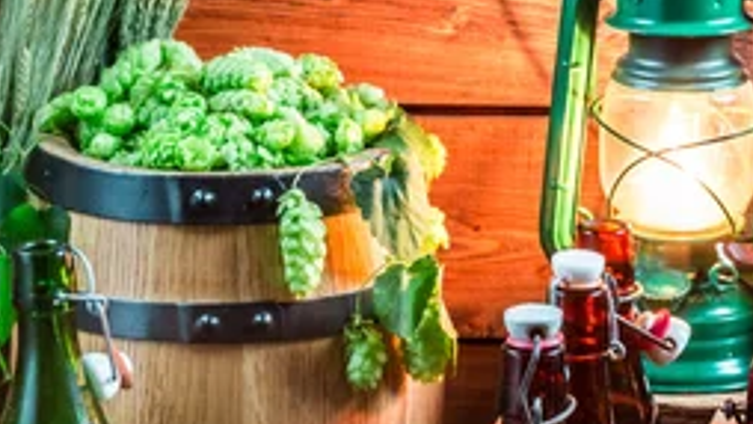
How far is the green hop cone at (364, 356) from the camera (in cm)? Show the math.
Endpoints: (366, 318), (366, 394)
Physical size ≈ 5.1 cm
Size in the image = 394 - 318 = 76 px
Focal length ≈ 2370 px
Depth = focal length × physical size / size in the image = 2370 × 5.1 / 76 = 159.0 cm
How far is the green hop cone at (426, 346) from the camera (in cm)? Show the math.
Endpoints: (432, 299), (432, 383)
Physical size ≈ 5.6 cm
Size in the image = 383 - 299 = 84 px
Depth = focal length × physical size / size in the image = 2370 × 5.6 / 84 = 158.0 cm
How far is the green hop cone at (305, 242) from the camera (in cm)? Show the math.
Endpoints: (297, 186), (302, 298)
Physical size ≈ 7.2 cm
Size in the image = √((302 - 297)² + (298 - 186)²) = 112 px
Depth = focal length × physical size / size in the image = 2370 × 7.2 / 112 = 152.4 cm
